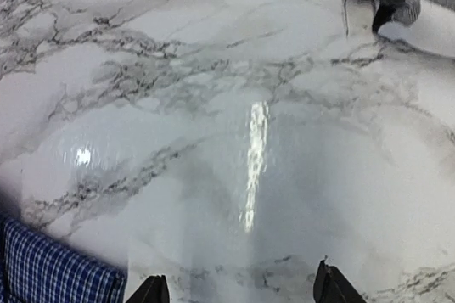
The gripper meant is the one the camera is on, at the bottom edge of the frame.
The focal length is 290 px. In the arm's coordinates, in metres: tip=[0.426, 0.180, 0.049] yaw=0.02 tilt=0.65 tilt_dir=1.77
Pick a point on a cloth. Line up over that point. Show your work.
Cloth: pixel (37, 294)
Spot straight below the gripper: (245, 264)
Offset right in the image ≈ -0.115 m
Offset up in the image ≈ -0.027 m
Image right, in the arm's axes = (cos(yaw), sin(yaw)) = (cos(0.02), sin(0.02)) = (1.000, 0.020)
Image up, in the arm's axes = (-sin(yaw), cos(yaw)) = (-0.020, 1.000)
Move = offset right · image right + offset up · image up = -0.115 · (1.000, 0.020) + (-0.027) · (-0.020, 1.000) = (-0.114, -0.029) m
Goal = tip + move = (0.426, 0.180) + (-0.114, -0.029) = (0.312, 0.151) m
Distance to move = √((-0.114)² + (-0.029)²) = 0.118 m
Lined up before the move (within 0.02 m)? 0.118 ≥ 0.02, so no
